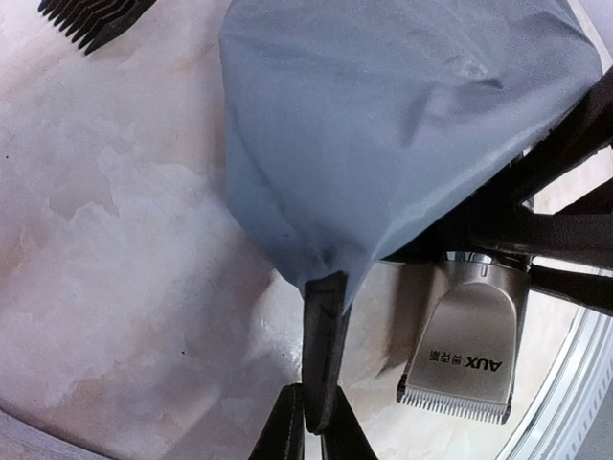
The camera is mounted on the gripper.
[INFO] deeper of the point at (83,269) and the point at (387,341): the point at (387,341)
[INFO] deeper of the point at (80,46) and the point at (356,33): the point at (356,33)
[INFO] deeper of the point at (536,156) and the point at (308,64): the point at (308,64)
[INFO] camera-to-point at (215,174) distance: 0.108 meters
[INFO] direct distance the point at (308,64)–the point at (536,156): 0.087 meters
